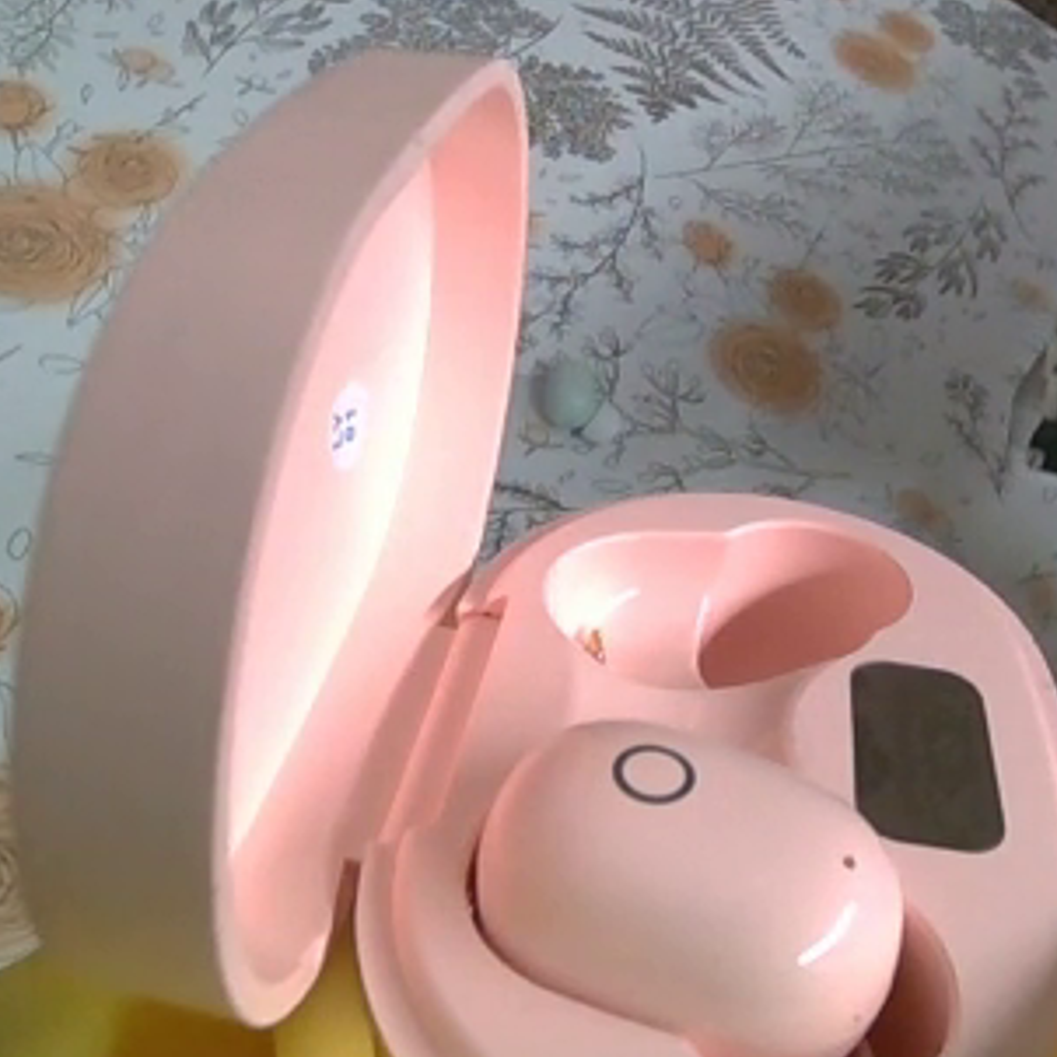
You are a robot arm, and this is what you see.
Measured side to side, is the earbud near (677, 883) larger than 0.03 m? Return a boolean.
false
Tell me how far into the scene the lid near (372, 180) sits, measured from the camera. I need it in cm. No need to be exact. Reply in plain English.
In camera coordinates, the lid near (372, 180) has a depth of 7 cm.
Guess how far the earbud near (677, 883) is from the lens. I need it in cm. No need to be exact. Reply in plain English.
From where the picture was taken, the earbud near (677, 883) is about 7 cm away.
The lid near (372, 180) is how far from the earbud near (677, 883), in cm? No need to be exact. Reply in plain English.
The actual distance between the earbud near (677, 883) and the lid near (372, 180) is close to 4 cm.
